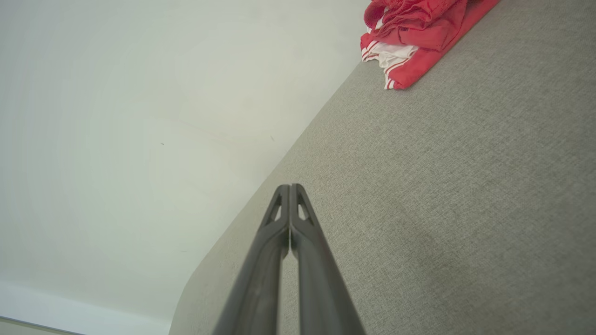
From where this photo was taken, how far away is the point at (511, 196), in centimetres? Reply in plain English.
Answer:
The z-distance from the camera to the point at (511, 196) is 13.8 centimetres.
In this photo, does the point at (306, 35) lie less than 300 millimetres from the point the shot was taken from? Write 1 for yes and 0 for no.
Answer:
0
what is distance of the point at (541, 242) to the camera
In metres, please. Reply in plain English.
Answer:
The point at (541, 242) lies at roughly 0.118 metres from the camera.
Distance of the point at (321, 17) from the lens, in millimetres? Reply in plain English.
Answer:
Along the camera's viewing axis, the point at (321, 17) is 525 millimetres out.
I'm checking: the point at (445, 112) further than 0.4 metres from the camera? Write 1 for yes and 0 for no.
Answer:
0
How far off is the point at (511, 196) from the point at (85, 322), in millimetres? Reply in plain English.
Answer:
Measured in 3D, the distance from the point at (85, 322) to the point at (511, 196) is 1316 millimetres.
